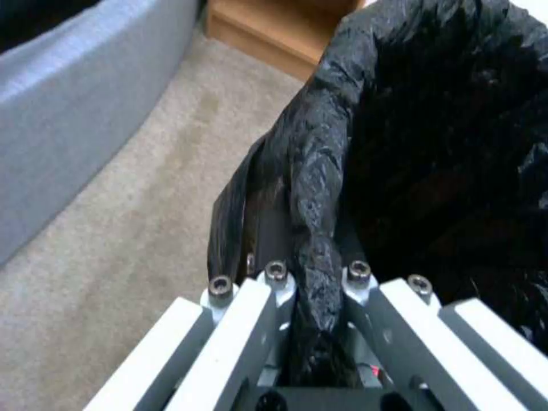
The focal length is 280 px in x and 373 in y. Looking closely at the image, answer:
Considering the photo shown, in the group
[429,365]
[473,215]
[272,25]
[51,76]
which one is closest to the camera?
[429,365]

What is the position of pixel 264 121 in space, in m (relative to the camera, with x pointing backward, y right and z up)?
(-0.690, -0.027, 0.154)

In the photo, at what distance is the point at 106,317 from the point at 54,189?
0.553ft

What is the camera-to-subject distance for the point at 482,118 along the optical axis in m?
0.184

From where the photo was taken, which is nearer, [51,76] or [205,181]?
[51,76]

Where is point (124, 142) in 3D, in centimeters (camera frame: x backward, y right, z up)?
(-53.5, -29.0, 9.1)

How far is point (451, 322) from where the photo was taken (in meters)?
0.076

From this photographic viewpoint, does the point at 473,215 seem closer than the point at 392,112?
No

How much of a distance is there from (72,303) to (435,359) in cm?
45.9

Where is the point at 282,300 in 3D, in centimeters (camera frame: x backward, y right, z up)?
(-9.1, 0.2, -2.3)

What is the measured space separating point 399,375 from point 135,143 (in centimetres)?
57.9

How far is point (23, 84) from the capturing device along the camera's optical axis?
0.328 m

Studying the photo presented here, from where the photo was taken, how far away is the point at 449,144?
7.77 inches

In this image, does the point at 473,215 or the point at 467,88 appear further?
the point at 473,215

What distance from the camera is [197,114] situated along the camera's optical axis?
0.639 meters

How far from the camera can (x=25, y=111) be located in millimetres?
337

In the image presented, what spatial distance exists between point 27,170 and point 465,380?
0.482m

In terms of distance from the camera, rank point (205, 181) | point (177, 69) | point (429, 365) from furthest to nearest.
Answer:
point (177, 69), point (205, 181), point (429, 365)

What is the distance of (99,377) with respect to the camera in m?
0.353

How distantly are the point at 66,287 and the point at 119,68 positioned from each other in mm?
270

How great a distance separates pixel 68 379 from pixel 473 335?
17.05 inches

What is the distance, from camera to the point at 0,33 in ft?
1.033

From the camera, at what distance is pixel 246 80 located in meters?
0.757
